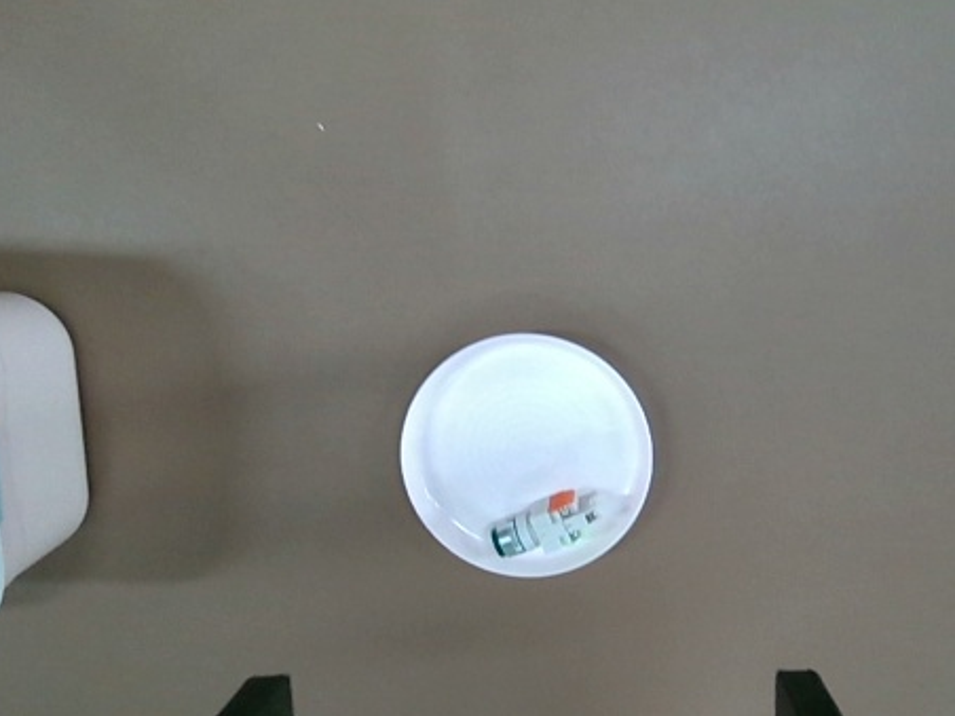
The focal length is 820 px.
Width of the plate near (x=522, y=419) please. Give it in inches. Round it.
7
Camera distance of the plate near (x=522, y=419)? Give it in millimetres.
605
